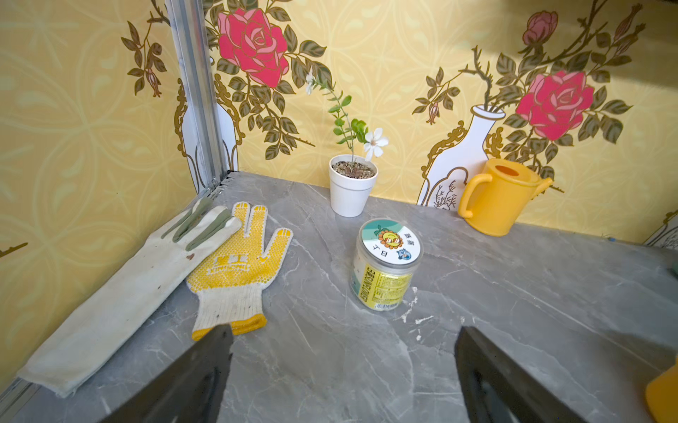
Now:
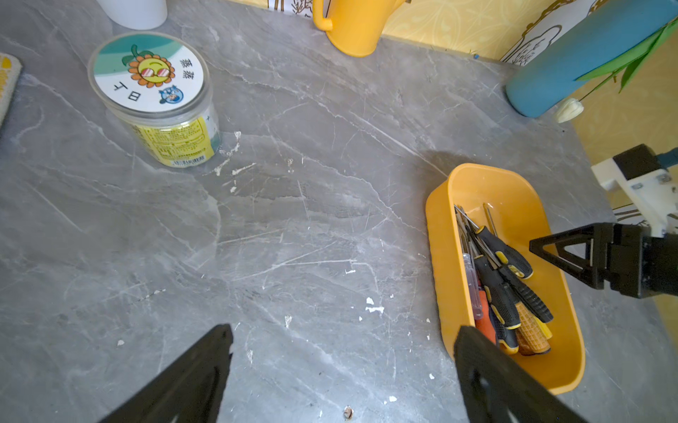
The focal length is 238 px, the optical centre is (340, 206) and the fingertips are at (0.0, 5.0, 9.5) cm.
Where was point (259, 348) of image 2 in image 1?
out of view
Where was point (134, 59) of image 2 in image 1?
[380, 232]
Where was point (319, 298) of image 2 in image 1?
out of view
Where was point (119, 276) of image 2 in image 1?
[336, 405]
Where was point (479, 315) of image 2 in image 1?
out of view
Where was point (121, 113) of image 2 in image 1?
[375, 263]
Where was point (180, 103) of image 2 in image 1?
[410, 260]
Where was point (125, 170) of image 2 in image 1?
[341, 307]
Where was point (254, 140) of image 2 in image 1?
[428, 295]
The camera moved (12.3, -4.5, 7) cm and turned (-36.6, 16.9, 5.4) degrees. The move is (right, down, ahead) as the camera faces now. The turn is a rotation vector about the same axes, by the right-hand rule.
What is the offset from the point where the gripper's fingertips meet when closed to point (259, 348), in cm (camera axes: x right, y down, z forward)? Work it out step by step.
Match in image 1: out of view, so can't triangulate
Depth by eye ≈ 22.5 cm
Right of the camera ≈ -7.7 cm
Down from the camera ≈ 12.7 cm
Offset = (right, down, depth) − fingertips = (-7.7, 12.7, 22.5) − (0.0, 5.0, 9.5) = (-7.7, 7.7, 13.0) cm
Would closing now pinch that exact spot? no
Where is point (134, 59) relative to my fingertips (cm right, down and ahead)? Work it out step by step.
Match in image 1: (380, 232)
Lens distortion: small
With the camera's turn undone = (380, 232) rotated by (36.6, -16.9, -5.4) degrees = (302, 65)
Disparity in x = 302 − 134 = 168 px
Pixels from centre = 302 − 340 = -38 px
Depth = (focal length × move right − pixels from centre × move ahead) / disparity = (238 × 12.3 − (-38) × 7) / 168 = (2927.4 − (-266)) / 168 = 3193.4 / 168 = 19.0 cm
Right of the camera ≈ -16.5 cm
Down from the camera ≈ -11.0 cm
Offset = (right, down, depth) − fingertips = (-16.5, -11.0, 19.0) − (0.0, 5.0, 9.5) = (-16.5, -16.0, 9.5) cm
Would closing now pinch that exact spot? no
